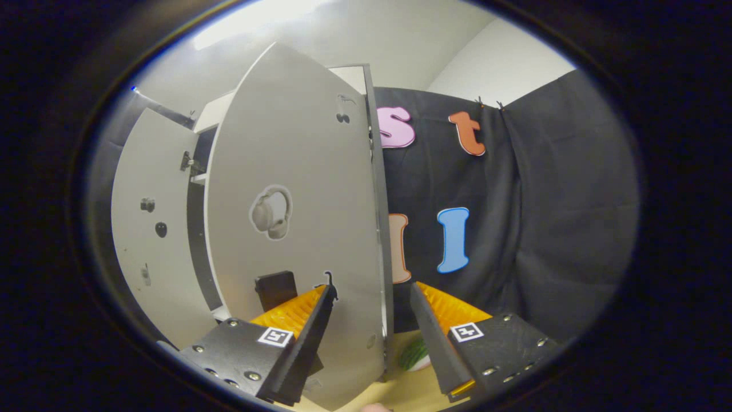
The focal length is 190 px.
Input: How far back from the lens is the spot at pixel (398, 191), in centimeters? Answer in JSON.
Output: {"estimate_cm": 69.2}
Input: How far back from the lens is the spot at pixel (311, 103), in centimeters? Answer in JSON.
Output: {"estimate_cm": 18.2}
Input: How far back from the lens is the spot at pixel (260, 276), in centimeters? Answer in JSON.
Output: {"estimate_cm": 11.3}
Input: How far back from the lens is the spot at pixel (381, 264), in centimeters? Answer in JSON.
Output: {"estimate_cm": 29.3}
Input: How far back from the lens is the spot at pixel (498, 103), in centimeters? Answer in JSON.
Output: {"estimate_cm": 79.8}
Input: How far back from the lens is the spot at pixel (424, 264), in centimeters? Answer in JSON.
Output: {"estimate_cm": 70.1}
